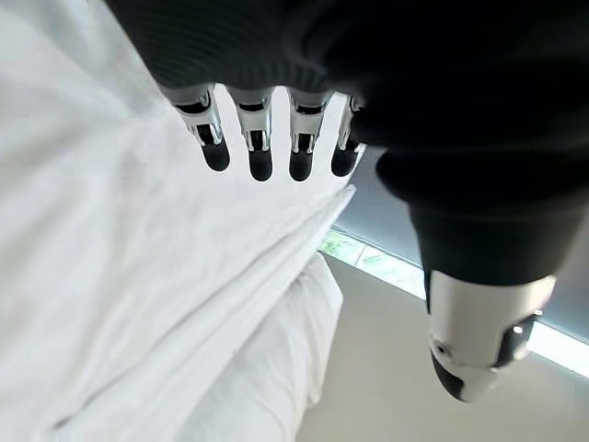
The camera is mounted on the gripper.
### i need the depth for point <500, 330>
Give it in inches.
3.2 inches

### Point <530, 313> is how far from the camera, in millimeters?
75 millimeters

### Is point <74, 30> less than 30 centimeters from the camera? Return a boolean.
true

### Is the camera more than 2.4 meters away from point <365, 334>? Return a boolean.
false

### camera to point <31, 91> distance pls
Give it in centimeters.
11.5 centimeters

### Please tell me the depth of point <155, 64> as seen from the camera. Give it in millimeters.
75 millimeters

